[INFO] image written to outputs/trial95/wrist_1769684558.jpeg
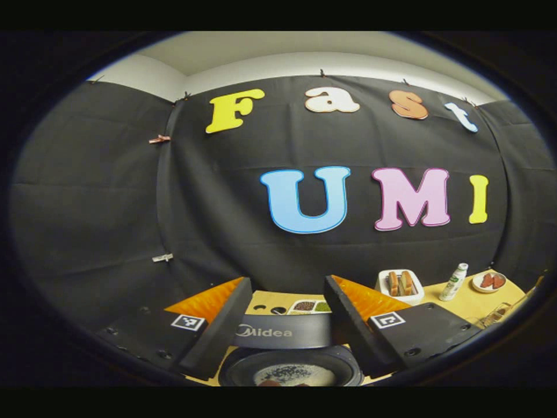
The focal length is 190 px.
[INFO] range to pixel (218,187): 78 centimetres.
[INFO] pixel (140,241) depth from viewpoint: 67 centimetres.
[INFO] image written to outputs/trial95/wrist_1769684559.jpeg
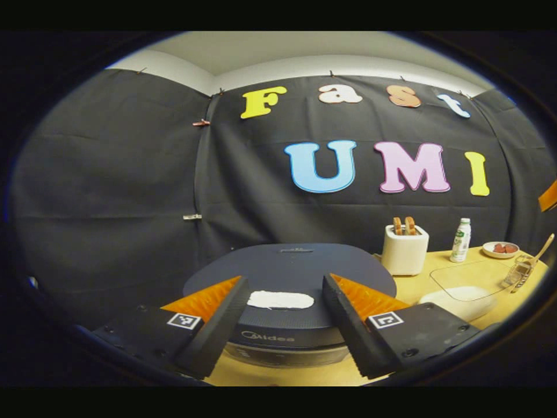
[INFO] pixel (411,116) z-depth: 62 centimetres.
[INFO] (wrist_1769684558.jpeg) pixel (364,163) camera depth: 64 centimetres.
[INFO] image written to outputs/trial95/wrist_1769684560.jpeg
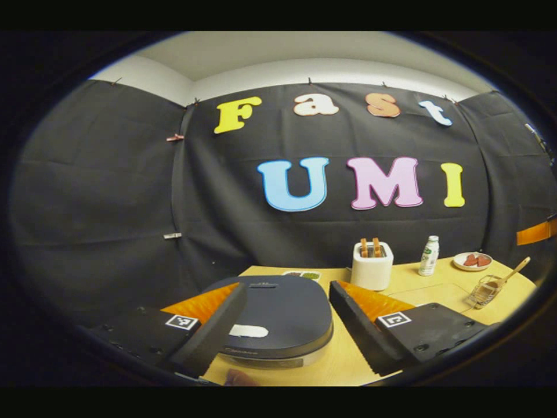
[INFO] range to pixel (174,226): 96 centimetres.
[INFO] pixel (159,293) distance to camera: 76 centimetres.
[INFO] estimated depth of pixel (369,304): 9 centimetres.
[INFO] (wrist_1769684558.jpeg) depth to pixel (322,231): 70 centimetres.
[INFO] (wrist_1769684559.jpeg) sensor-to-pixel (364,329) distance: 6 centimetres.
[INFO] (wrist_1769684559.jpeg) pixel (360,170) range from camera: 76 centimetres.
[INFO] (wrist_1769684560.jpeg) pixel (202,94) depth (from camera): 108 centimetres.
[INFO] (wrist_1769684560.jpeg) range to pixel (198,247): 101 centimetres.
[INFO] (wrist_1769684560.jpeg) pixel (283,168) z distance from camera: 87 centimetres.
